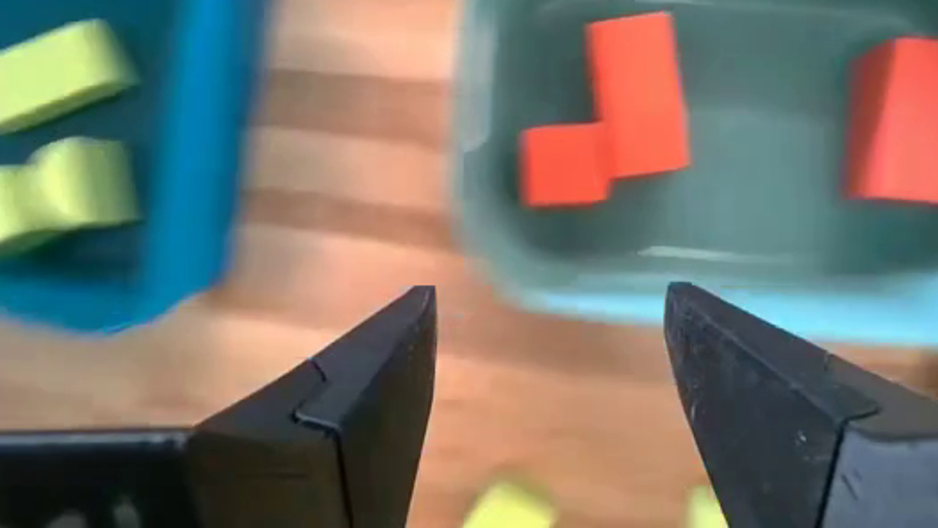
**Question:** If I tell a helper to swap the orange block seen at (x=913, y=75) with the red block seen at (x=566, y=181), in which direction would they carry the orange block seen at (x=913, y=75) across the image, right or left?
**Answer:** left

**Question:** With y pointing up, when moving the mouse from the red block seen at (x=566, y=181) to the orange block seen at (x=913, y=75), is the vertical offset positive or negative?
**Answer:** positive

**Question:** Which is nearer the right edge of the frame, the red block seen at (x=566, y=181) or the orange block seen at (x=913, y=75)?
**Answer:** the orange block

